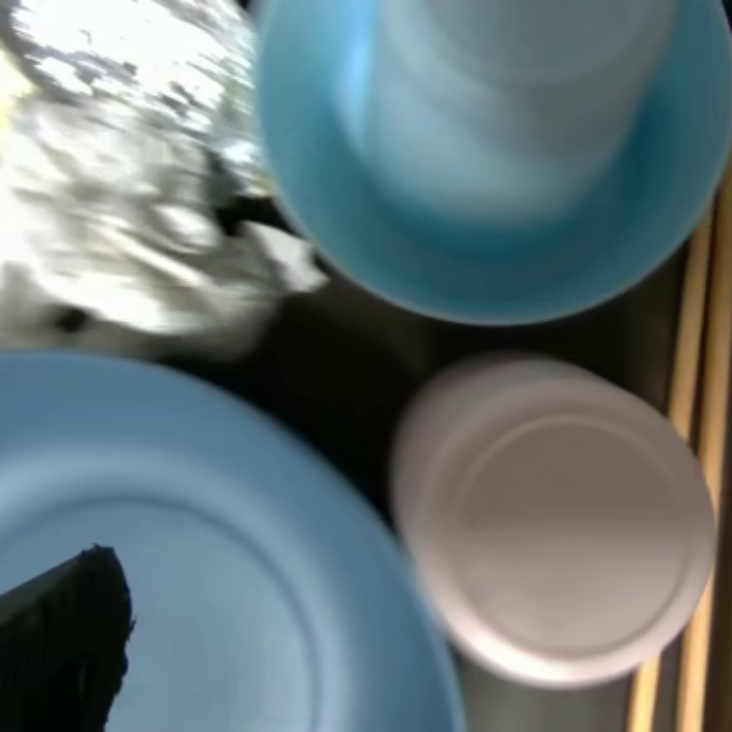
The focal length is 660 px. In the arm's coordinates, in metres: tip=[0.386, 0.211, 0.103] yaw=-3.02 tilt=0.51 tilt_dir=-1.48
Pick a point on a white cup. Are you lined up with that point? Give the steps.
White cup: pixel (552, 507)
Where the gripper would land: (436, 567)
Offset right in the picture ≈ 0.021 m
Offset up in the picture ≈ 0.010 m
Picture right, in the arm's axes = (cos(yaw), sin(yaw)) = (cos(-3.02), sin(-3.02)) = (-0.993, -0.121)
Picture up, in the arm's axes = (-sin(yaw), cos(yaw)) = (0.121, -0.993)
Move = offset right × picture right + offset up × picture up = 0.021 × (-0.993, -0.121) + 0.010 × (0.121, -0.993) = (-0.020, -0.012) m
New position = tip + move = (0.386, 0.211) + (-0.020, -0.012) = (0.366, 0.199) m
Distance to move = √((-0.020)² + (-0.012)²) = 0.023 m
Lined up (within 0.02 m)? 0.023 ≥ 0.02, so no
